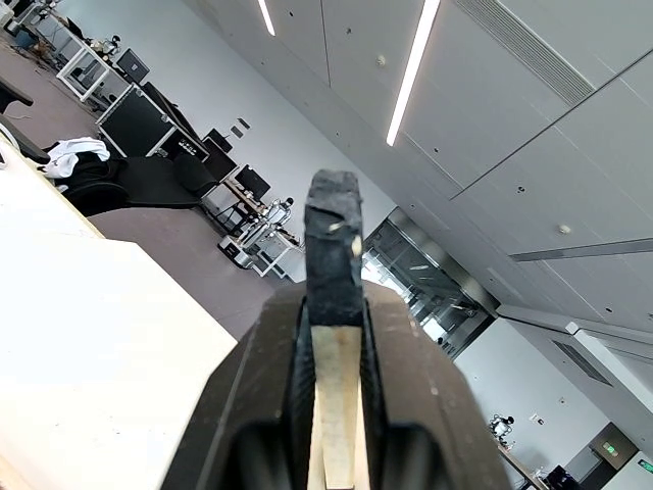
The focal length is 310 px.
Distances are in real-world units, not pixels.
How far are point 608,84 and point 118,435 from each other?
99.45 inches

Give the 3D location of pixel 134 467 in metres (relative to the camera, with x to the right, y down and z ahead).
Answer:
(-0.193, 0.193, 0.299)

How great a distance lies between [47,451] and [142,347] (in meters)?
0.196

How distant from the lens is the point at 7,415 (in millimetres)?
249

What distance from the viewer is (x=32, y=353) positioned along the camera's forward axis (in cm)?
31.1

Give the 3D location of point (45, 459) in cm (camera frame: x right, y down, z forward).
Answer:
(-23.4, 15.6, 24.5)

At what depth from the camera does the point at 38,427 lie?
0.262 m

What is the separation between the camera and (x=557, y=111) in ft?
6.711

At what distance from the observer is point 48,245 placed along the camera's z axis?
46.2 centimetres

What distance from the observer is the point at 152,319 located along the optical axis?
511 mm

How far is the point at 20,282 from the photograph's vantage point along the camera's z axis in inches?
14.52

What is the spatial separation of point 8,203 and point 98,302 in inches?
8.62

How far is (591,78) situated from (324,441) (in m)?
2.466

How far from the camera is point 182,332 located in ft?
1.790

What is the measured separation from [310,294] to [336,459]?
0.066m

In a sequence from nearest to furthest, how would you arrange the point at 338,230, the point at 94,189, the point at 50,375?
the point at 338,230 → the point at 50,375 → the point at 94,189

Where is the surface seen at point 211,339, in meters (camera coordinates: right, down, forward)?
(-0.236, 0.139, 0.600)

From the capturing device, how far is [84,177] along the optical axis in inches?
46.74

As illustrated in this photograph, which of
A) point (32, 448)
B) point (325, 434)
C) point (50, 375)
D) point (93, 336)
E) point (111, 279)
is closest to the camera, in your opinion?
point (325, 434)

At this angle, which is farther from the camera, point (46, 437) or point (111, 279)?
point (111, 279)

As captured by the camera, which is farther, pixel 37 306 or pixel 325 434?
pixel 37 306
